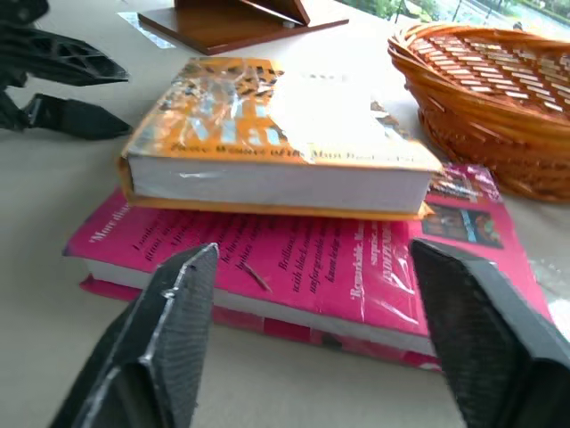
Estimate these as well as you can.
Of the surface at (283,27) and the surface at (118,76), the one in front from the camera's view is the surface at (118,76).
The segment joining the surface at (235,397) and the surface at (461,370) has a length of 0.092 m.
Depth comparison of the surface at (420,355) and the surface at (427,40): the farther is the surface at (427,40).
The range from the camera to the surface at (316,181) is 0.153 m.
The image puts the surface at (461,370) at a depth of 0.074 m.
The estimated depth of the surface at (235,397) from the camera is 0.136 m.
